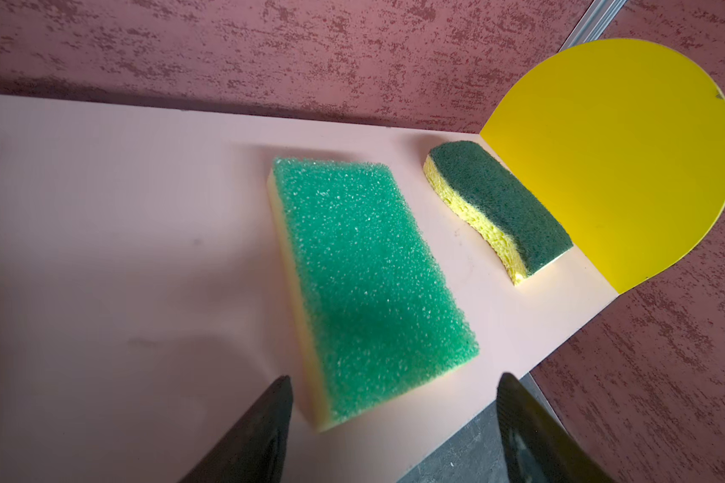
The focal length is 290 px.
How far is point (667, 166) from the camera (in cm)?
20.7
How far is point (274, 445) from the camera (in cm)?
8.1
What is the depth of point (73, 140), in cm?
12.9
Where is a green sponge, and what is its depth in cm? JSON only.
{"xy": [384, 330], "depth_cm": 11.3}
